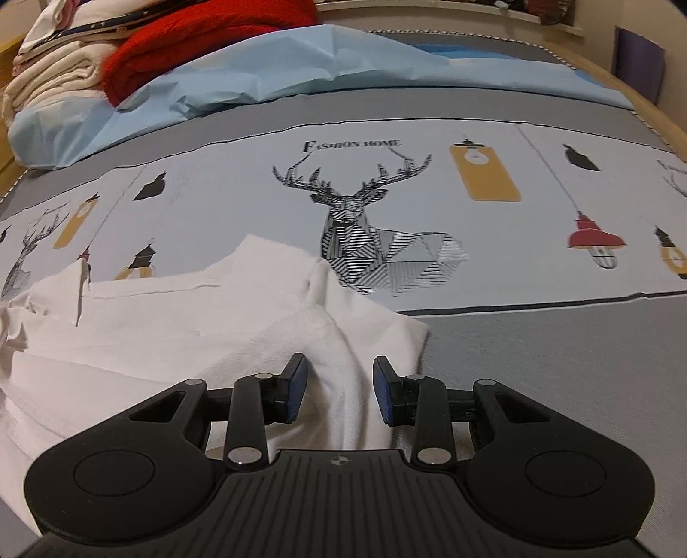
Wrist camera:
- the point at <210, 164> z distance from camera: 413 millimetres
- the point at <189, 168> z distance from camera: 420 millimetres
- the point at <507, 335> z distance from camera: 207 millimetres
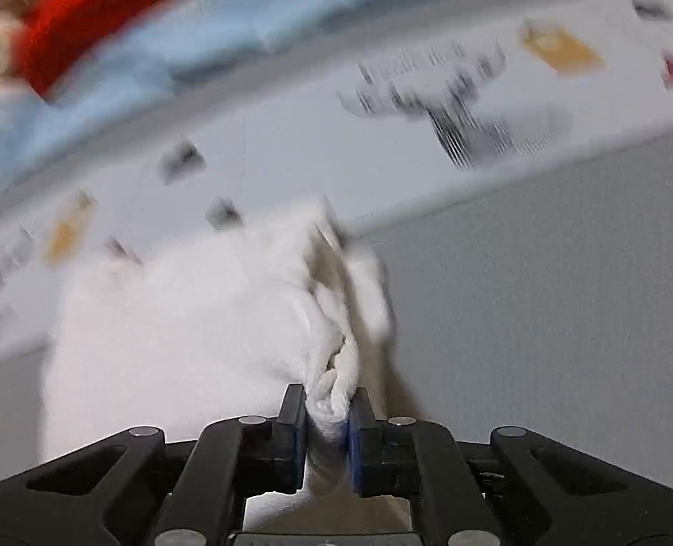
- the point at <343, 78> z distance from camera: 579 millimetres
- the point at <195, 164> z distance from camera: 569 millimetres
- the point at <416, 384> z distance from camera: 289 millimetres
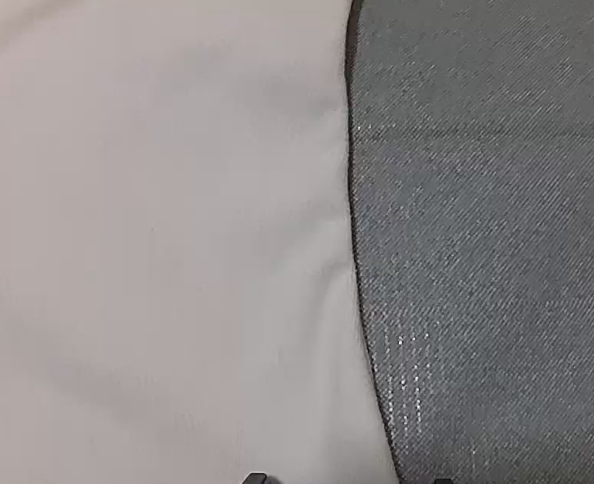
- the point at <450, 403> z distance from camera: 165 millimetres
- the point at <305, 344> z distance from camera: 172 millimetres
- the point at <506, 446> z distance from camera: 159 millimetres
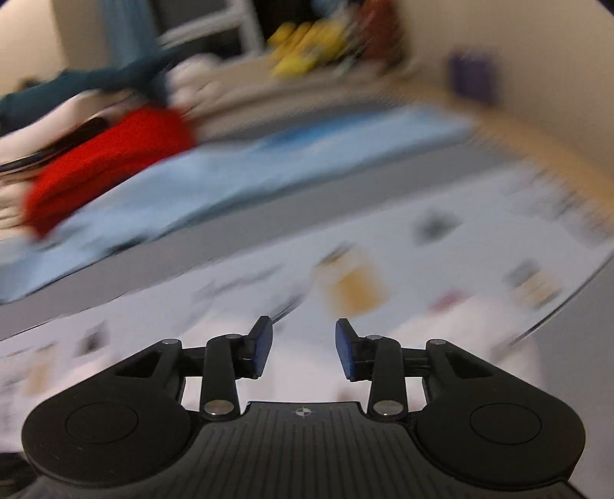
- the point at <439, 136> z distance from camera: 655 millimetres
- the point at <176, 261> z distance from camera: 507 millimetres
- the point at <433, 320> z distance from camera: 316 millimetres
